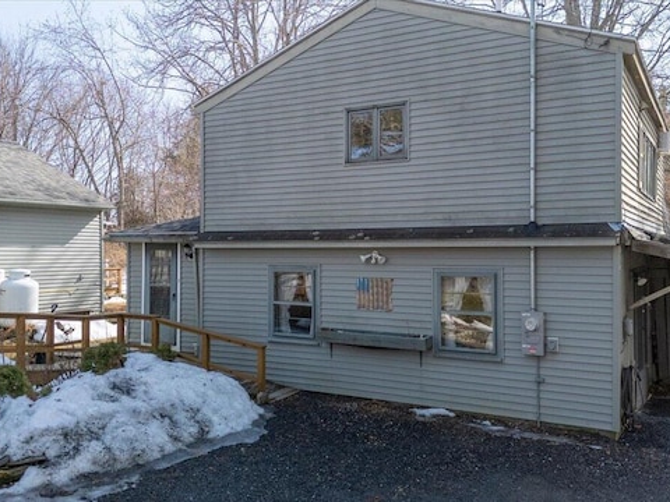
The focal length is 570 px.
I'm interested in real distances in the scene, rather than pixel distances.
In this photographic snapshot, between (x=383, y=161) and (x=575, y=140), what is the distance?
8.61ft

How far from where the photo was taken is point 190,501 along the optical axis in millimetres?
5059

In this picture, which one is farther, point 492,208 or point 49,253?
point 49,253

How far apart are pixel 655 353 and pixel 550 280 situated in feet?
13.8

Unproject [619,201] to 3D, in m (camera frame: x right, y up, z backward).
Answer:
(3.40, 0.59, -6.81)

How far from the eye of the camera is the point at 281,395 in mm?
8690

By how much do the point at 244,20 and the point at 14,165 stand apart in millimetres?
9961

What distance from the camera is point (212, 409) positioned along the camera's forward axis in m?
7.27

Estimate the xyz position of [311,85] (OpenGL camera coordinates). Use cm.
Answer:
(-36, 259, -897)

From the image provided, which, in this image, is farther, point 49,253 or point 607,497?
point 49,253

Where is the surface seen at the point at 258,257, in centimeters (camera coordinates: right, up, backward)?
(-125, -10, -942)

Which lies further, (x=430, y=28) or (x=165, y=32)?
(x=165, y=32)

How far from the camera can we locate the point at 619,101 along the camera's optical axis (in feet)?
22.4

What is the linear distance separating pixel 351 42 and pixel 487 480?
20.9 feet

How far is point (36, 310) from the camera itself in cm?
1419

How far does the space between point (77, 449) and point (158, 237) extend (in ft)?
17.3

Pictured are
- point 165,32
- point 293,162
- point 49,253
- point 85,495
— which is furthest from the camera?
point 165,32

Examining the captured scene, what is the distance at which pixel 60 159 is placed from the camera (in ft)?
98.0

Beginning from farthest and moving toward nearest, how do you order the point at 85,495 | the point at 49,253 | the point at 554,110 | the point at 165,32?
the point at 165,32 → the point at 49,253 → the point at 554,110 → the point at 85,495

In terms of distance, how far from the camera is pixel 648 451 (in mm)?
6414

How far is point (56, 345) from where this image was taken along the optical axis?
27.0 feet

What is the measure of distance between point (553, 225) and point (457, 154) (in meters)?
1.62

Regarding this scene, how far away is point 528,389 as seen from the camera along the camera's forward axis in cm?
730
